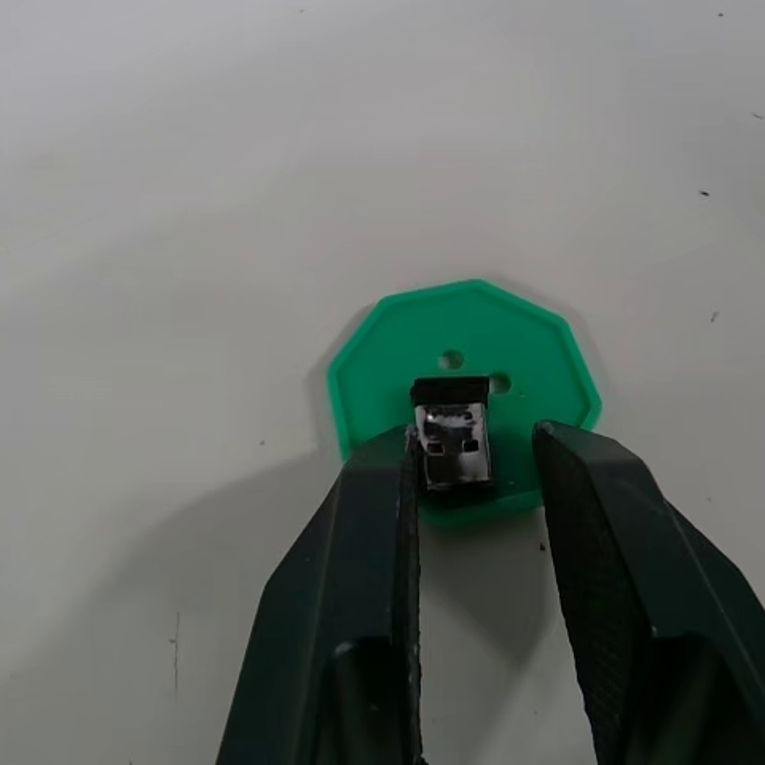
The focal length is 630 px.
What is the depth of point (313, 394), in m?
0.118
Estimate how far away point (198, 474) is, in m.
0.111
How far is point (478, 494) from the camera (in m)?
0.103
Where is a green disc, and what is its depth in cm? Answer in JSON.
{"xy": [537, 351], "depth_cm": 11.8}
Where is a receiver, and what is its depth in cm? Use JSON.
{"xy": [450, 440], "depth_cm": 10.3}
